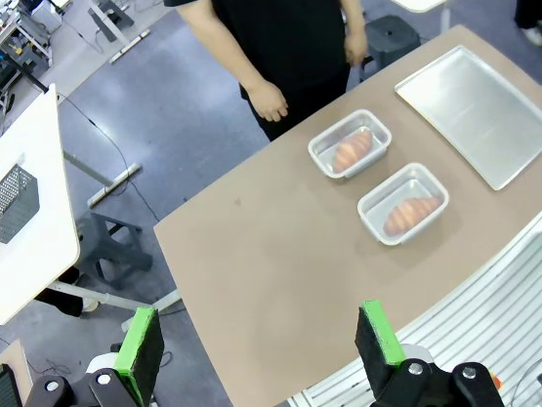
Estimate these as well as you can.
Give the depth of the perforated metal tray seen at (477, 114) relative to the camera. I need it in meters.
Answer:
about 0.83 meters
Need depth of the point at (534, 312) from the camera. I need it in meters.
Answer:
about 0.71 meters
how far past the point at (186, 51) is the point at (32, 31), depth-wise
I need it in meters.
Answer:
about 0.71 meters
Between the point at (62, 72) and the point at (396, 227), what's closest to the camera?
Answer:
the point at (396, 227)
